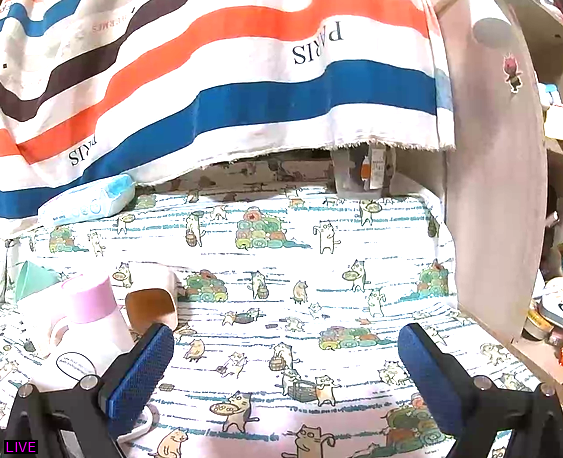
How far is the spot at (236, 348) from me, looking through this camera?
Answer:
It's about 28.9 cm away.
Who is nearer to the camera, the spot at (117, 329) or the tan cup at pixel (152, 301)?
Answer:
Pretty sure it's the spot at (117, 329).
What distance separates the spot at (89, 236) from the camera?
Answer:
Its depth is about 39.1 cm.
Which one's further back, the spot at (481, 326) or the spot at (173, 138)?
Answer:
The spot at (173, 138) is deeper.
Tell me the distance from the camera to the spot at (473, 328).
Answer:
Roughly 27.1 cm.
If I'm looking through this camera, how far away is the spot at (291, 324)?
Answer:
Estimated at 34.1 cm.
